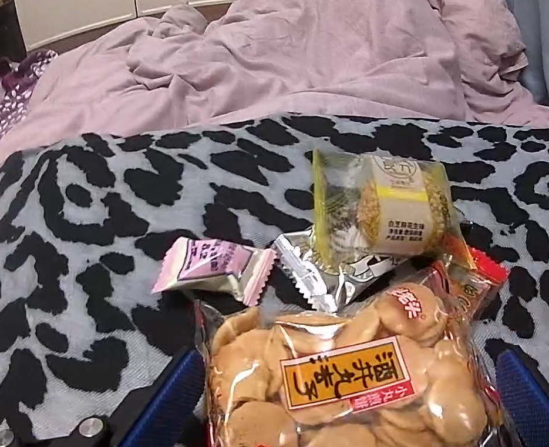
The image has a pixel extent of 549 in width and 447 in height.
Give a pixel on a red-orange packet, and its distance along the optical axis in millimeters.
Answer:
(474, 281), 138 millimeters

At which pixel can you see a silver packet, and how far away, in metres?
[327,276], 0.142 metres

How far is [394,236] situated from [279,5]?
2.319 feet

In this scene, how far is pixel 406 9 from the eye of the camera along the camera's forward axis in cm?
54.6

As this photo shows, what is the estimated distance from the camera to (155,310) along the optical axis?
14.4 centimetres

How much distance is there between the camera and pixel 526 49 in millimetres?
584

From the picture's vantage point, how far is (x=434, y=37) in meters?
0.55

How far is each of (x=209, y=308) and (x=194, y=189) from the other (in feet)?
0.22

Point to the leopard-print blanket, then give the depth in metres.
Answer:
(58, 334), 0.136 metres

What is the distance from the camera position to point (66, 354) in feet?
0.43

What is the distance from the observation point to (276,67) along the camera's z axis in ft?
1.94

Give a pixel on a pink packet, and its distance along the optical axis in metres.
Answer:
(211, 269), 0.138 metres

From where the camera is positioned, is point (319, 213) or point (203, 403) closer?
point (203, 403)

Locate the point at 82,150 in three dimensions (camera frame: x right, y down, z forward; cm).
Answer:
(-12.1, -4.6, 19.9)

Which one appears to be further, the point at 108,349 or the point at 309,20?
the point at 309,20

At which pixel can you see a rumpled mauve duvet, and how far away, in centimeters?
(327,57), 59.6 centimeters

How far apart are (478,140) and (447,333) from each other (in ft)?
0.55

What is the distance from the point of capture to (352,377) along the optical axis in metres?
0.10

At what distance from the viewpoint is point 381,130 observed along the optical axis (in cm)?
21.9

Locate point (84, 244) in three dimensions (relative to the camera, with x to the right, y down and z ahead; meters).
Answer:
(-0.099, 0.009, 0.167)

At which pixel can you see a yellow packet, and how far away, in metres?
[387,210], 0.125 metres

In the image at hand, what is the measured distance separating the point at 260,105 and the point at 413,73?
0.26 m

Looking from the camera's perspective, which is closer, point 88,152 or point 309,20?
point 88,152
